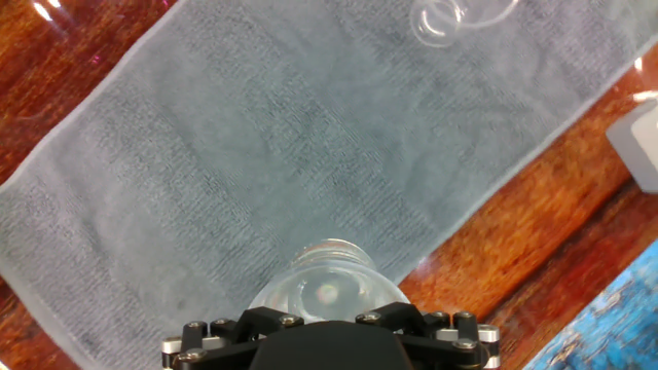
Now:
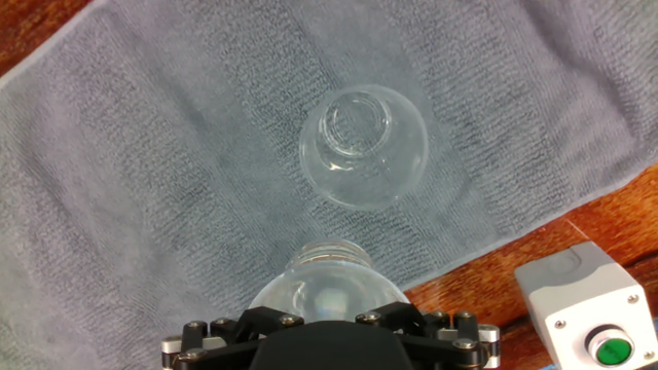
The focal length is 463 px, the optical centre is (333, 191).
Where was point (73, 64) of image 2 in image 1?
[201, 18]
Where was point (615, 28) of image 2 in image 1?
out of view
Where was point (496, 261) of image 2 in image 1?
[587, 128]
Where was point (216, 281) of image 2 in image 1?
[339, 198]
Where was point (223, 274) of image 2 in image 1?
[345, 190]
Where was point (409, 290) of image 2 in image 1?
[518, 174]
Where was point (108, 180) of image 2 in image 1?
[234, 116]
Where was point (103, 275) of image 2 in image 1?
[233, 215]
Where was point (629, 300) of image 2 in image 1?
out of view
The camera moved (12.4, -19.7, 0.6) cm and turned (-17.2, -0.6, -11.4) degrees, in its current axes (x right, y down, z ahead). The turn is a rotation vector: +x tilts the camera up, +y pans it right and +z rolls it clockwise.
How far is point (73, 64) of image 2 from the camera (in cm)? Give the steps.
In image 1: (201, 18)
Lens distortion: small
Corrected for the turn = (201, 18) rotated by (17.2, 0.6, 11.4) degrees = (241, -194)
Disparity in y = -194 - 64 = -258 px
Pixels from centre = -194 - 191 = -385 px
Depth = (focal length × move down - pixels from centre × move ahead) / disparity = (463 × (-19.7) - (-385) × 0.6) / (-258) = (-9121.1 - (-231)) / (-258) = -8890.1 / (-258) = 34.5 cm
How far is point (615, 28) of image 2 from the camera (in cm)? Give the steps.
In image 1: out of view, so can't triangulate
Depth by eye ≈ 32.4 cm
